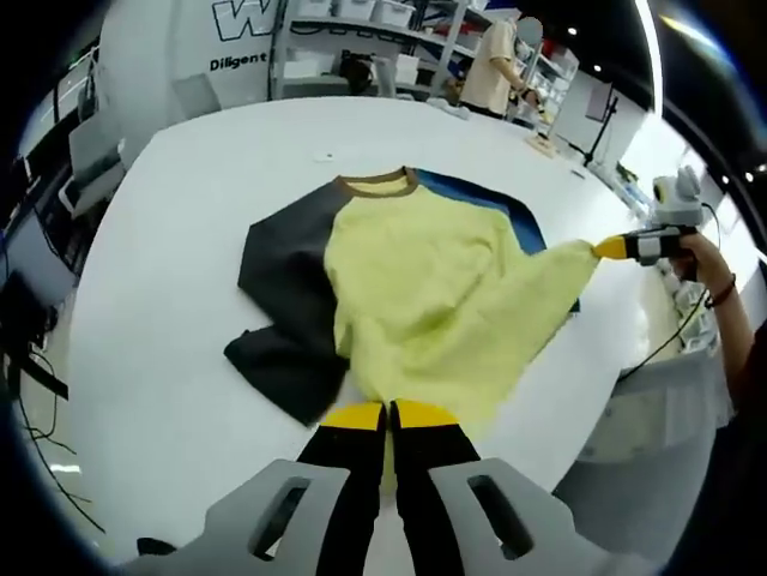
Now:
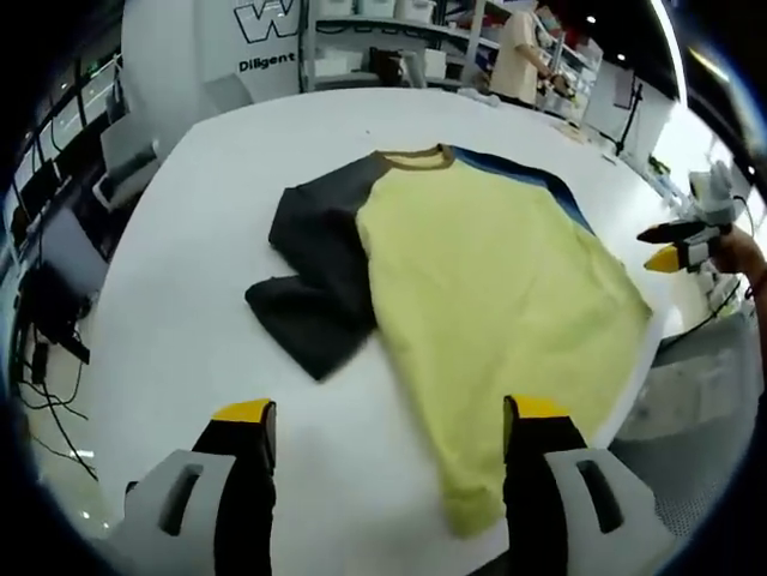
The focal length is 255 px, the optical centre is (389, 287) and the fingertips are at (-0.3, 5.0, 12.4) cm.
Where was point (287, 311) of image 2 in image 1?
[267, 366]
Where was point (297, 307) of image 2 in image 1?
[276, 361]
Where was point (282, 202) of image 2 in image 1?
[248, 241]
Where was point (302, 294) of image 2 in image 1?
[279, 348]
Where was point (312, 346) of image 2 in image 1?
[294, 400]
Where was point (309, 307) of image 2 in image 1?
[287, 360]
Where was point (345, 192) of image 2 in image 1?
[309, 226]
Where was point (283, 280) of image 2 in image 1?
[258, 332]
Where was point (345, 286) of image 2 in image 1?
[316, 333]
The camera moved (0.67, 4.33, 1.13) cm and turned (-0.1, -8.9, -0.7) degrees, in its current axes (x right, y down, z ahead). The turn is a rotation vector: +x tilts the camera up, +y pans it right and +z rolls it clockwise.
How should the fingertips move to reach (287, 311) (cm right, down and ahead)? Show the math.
Same point in image 1: (267, 366)
Lens distortion: too large to triangulate
Depth by eye ≈ 18.0 cm
Right of the camera ≈ -7.7 cm
Down from the camera ≈ 1.8 cm
From the fingertips = (right, down, depth) - fingertips = (-7.7, 1.8, 18.0) - (-0.3, 5.0, 12.4) = (-7.4, -3.2, 5.6) cm
Between the fingers? no
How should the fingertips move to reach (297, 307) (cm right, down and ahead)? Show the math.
Same point in image 1: (276, 361)
Lens distortion: too large to triangulate
Depth by eye ≈ 18.2 cm
Right of the camera ≈ -6.9 cm
Down from the camera ≈ 1.5 cm
From the fingertips = (right, down, depth) - fingertips = (-6.9, 1.5, 18.2) - (-0.3, 5.0, 12.4) = (-6.6, -3.5, 5.8) cm
Between the fingers? no
